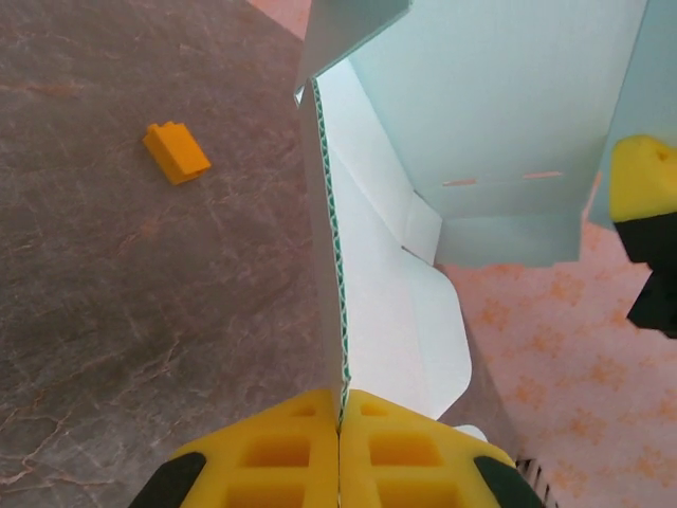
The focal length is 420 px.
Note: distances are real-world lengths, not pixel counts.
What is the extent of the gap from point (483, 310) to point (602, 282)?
0.618ft

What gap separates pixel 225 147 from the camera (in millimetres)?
372

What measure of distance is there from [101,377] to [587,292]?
682 mm

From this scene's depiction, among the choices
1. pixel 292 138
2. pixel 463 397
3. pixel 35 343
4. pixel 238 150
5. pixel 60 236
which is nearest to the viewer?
pixel 35 343

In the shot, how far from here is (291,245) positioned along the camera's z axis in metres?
0.39

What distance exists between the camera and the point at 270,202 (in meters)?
0.39

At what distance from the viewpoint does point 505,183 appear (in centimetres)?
23.5

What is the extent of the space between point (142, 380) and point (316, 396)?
17.5cm

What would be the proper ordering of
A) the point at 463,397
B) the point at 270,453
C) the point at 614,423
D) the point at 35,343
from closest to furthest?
1. the point at 270,453
2. the point at 35,343
3. the point at 463,397
4. the point at 614,423

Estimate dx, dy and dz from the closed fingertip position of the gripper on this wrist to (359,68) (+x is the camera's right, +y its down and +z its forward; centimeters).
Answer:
(1.0, -11.3, 8.1)

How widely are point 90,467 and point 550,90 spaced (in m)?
0.26

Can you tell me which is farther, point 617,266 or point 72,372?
point 617,266

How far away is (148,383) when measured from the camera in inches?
8.88

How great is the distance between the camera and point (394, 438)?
0.07m

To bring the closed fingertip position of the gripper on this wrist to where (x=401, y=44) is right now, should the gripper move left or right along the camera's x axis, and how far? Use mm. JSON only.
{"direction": "right", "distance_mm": 26}

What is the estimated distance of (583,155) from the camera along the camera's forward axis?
0.675 ft

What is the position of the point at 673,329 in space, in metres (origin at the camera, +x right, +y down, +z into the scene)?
(0.166, 0.037, 0.202)

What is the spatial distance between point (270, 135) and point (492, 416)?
51.4 cm

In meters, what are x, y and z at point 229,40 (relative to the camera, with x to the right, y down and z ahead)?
(-0.116, -0.238, 0.459)

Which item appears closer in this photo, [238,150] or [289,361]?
[289,361]

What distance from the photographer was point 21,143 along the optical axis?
225 millimetres

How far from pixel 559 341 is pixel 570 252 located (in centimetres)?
48.6

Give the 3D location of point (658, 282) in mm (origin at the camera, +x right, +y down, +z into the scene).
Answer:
(170, 14, 216)

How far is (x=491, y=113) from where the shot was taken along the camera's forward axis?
19.0cm

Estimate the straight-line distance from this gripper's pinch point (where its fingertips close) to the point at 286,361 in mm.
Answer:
232

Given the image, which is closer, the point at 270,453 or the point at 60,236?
the point at 270,453

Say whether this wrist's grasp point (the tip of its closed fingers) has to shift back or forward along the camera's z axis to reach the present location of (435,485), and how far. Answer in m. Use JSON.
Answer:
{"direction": "back", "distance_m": 0.036}
